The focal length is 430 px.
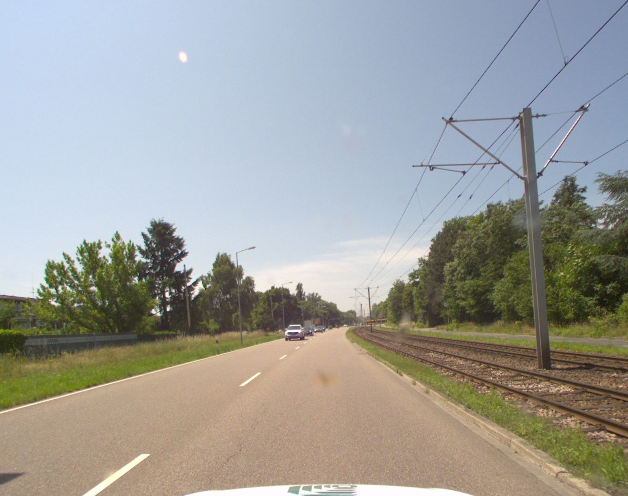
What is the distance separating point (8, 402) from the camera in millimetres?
8754

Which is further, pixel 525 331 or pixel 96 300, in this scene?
pixel 96 300

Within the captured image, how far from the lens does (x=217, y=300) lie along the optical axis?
231ft

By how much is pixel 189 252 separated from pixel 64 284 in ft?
76.6

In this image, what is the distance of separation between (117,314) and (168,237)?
20097 mm

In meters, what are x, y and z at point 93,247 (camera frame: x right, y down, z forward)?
(-20.81, 0.12, 40.95)

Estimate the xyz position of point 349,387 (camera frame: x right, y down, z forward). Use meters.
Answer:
(0.82, 3.24, 9.63)

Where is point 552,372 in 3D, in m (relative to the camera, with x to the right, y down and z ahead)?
(6.30, 3.27, 10.88)

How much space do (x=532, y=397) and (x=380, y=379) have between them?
429cm

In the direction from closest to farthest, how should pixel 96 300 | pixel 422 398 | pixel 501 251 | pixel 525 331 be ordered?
1. pixel 422 398
2. pixel 525 331
3. pixel 96 300
4. pixel 501 251

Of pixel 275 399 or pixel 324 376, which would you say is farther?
pixel 324 376

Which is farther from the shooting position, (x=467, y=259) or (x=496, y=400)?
(x=467, y=259)

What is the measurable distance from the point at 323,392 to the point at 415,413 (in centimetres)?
285

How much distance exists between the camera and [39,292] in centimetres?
3877

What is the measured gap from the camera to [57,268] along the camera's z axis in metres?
37.6

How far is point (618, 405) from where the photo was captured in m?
6.70

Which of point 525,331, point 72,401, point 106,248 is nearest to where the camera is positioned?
point 72,401

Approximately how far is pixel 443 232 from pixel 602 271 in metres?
39.2

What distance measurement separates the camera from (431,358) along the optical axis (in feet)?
55.9

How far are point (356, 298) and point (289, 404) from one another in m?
61.7

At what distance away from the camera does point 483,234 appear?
46.2 m

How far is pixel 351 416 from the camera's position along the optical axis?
6.60m

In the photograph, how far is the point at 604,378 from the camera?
9.36m
